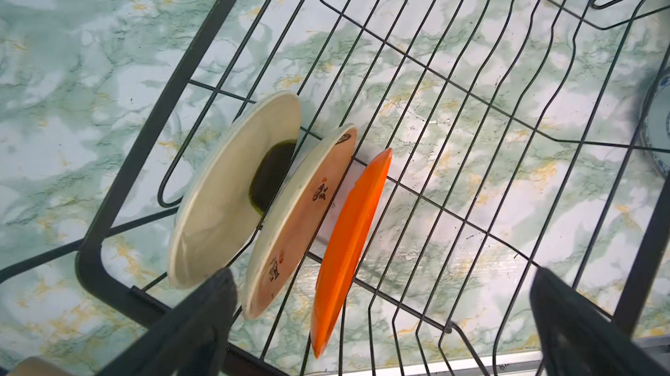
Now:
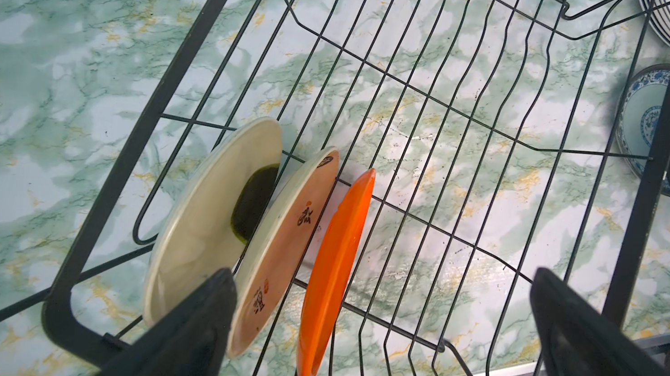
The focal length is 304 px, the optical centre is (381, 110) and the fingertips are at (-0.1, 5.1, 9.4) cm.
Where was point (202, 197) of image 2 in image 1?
[222, 169]
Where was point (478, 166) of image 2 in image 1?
[494, 154]
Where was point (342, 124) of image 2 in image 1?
[360, 104]
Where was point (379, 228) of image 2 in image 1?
[392, 209]
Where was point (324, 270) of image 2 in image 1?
[339, 246]
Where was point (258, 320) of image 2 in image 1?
[273, 287]
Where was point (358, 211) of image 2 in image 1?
[374, 191]
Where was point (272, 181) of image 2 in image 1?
[289, 156]
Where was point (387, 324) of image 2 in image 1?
[396, 302]
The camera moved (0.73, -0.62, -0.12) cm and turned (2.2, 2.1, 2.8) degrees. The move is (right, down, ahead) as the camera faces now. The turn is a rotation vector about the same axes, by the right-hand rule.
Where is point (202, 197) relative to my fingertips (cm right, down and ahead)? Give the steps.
Match in image 1: (222, 169)
Lens distortion: small, but non-square pixels can throw off triangulation
Depth by eye ≈ 18.8 cm
Right of the camera ≈ -11.2 cm
Down from the camera ≈ 5.1 cm
Offset = (right, down, depth) − fingertips = (-11.2, 5.1, 18.8) − (-0.1, 5.1, 9.4) = (-11.1, 0.0, 9.4) cm
If I closed now, would that point be between the fingertips? no
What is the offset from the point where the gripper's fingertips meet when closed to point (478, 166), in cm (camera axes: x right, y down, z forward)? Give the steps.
Match in image 1: (494, 154)
Lens distortion: small
With the camera's turn undone = (494, 154) rotated by (-2.2, -2.1, -2.8) degrees = (484, 160)
Shift in x = 484 − 478 = 6 px, too small to triangulate
Depth by eye ≈ 33.3 cm
Right of the camera ≈ 10.6 cm
Down from the camera ≈ 5.8 cm
Offset = (right, down, depth) − fingertips = (10.6, 5.8, 33.3) − (-0.1, 5.1, 9.4) = (10.7, 0.7, 23.9) cm
If I closed now, would that point be between the fingertips? no
